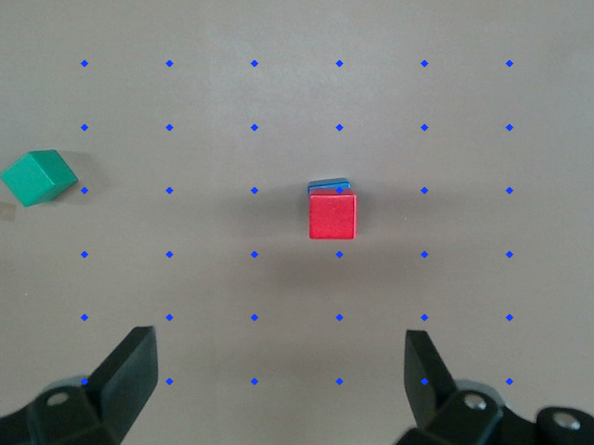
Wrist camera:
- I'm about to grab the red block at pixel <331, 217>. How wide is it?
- 5.1 cm.
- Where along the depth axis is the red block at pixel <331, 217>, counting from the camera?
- 44.9 cm.
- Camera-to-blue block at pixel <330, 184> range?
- 49.9 cm.
